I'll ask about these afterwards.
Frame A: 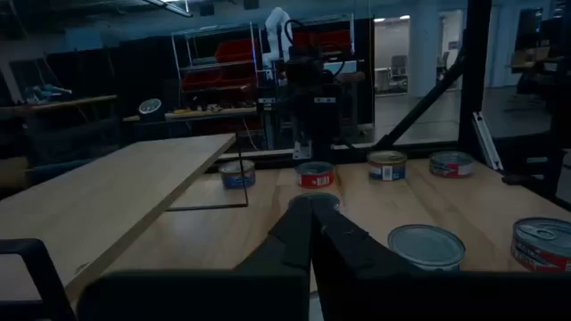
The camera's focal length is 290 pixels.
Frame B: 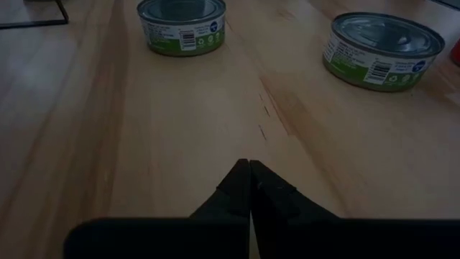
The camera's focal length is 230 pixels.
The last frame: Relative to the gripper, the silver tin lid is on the right.
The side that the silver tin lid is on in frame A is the right.
